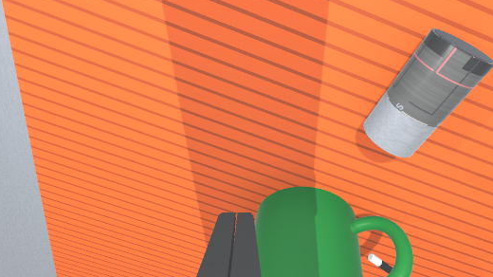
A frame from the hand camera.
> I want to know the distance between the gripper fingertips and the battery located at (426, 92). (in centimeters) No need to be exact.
11 centimeters
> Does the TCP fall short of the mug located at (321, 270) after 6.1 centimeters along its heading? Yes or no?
no
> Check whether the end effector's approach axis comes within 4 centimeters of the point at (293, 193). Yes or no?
no
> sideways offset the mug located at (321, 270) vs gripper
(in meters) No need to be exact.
right by 0.04 meters
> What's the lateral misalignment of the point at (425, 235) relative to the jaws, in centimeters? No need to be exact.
right by 14 centimeters
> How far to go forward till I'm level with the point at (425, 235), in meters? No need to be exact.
0.08 meters
